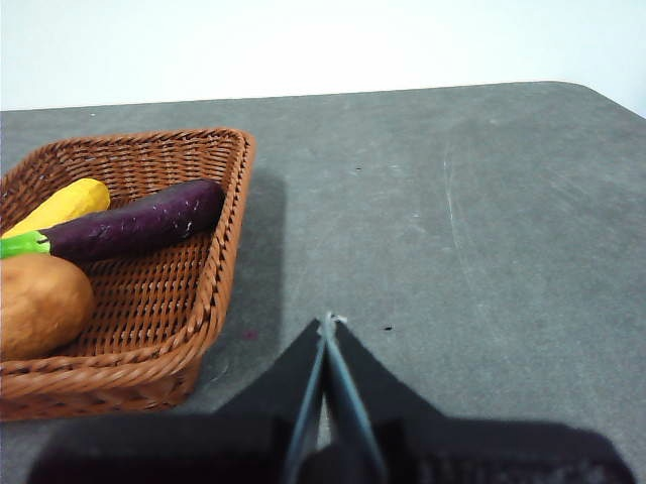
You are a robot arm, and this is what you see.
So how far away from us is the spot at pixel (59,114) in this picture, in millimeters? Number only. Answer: 659
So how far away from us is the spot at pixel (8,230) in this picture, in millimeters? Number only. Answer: 334
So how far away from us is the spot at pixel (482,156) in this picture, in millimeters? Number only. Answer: 498
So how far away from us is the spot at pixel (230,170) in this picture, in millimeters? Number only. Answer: 405
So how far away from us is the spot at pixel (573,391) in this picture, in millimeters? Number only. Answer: 247
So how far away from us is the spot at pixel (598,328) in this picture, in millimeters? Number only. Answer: 285
